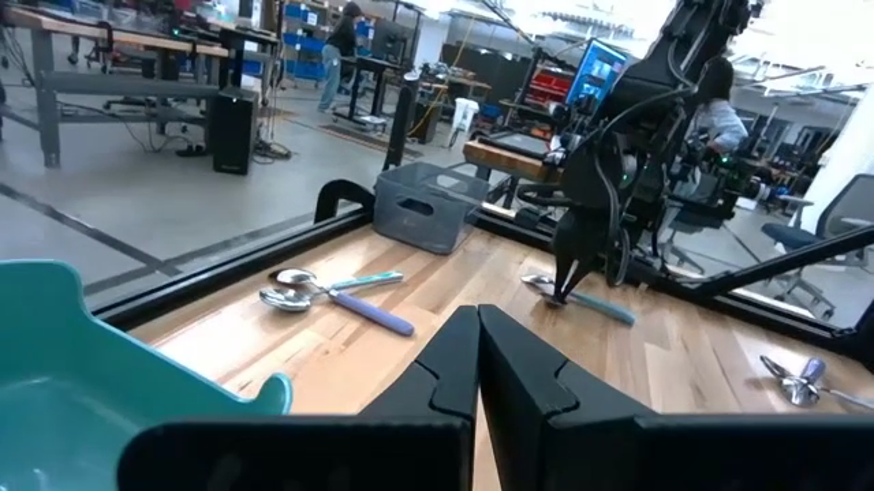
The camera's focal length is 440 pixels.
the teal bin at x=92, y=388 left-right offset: left by 0.23 meters
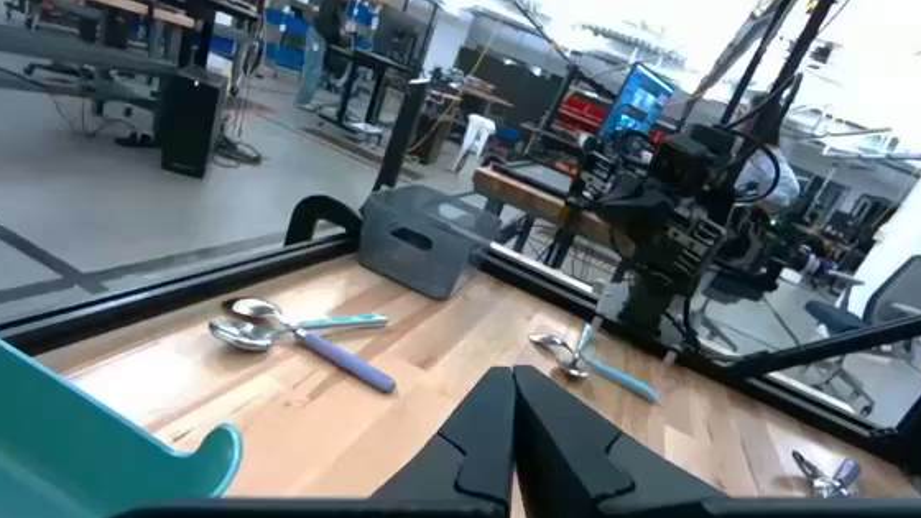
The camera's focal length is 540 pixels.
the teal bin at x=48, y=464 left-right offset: left by 0.21 meters
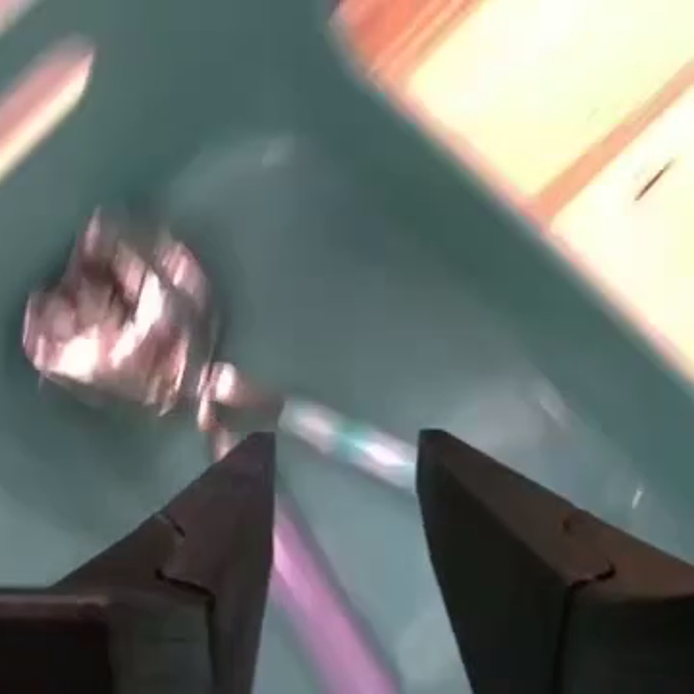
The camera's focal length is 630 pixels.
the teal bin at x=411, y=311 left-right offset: right by 0.02 meters
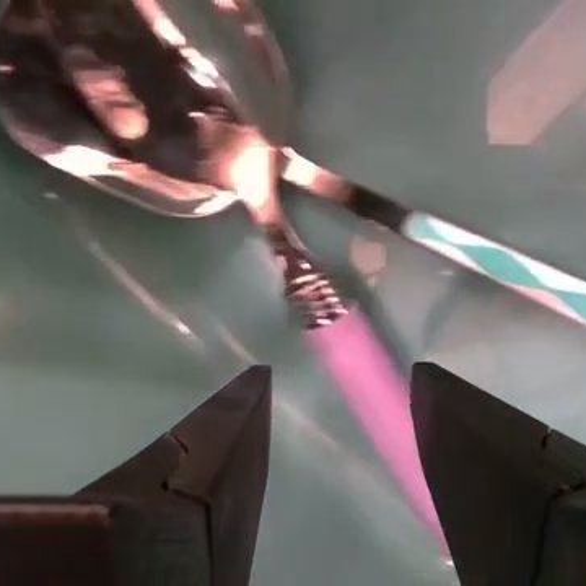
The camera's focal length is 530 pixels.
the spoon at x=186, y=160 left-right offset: left by 0.03 meters
